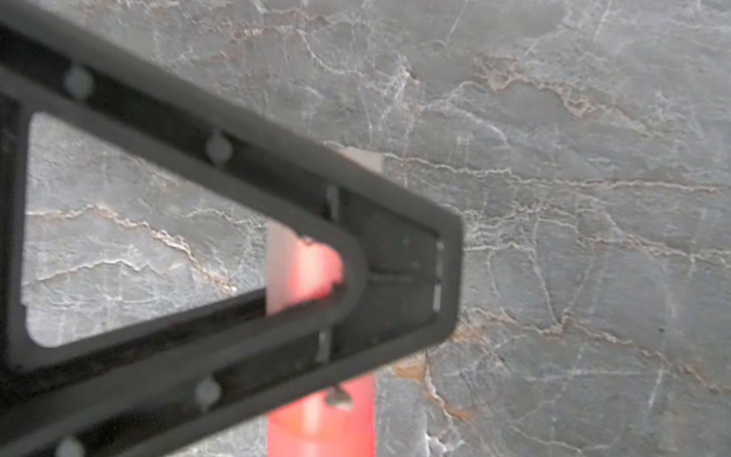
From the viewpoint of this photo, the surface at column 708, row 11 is 177 millimeters away.
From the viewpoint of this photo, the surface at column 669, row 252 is 162 millimeters away.
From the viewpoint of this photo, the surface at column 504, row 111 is 180 millimeters away.
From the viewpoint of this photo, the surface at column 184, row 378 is 67 millimeters away.
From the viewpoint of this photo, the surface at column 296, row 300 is 77 millimeters away.
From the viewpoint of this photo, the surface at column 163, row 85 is 62 millimeters away.
